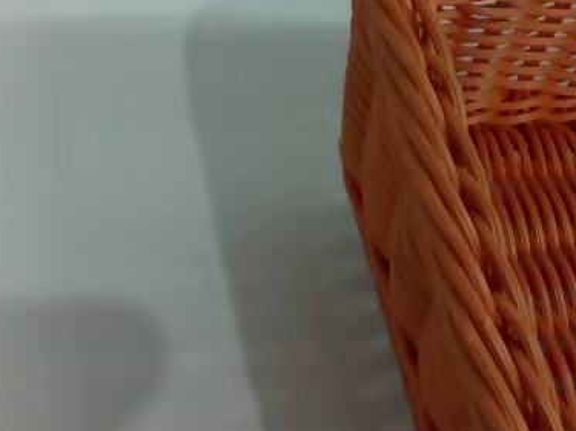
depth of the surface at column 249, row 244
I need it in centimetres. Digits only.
26.5

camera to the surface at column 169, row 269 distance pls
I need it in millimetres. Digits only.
255

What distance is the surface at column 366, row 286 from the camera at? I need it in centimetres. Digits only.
26.9

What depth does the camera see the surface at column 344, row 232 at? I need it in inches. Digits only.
10.9

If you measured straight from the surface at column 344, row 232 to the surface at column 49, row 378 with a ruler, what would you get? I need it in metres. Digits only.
0.093

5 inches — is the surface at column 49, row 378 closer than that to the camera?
no

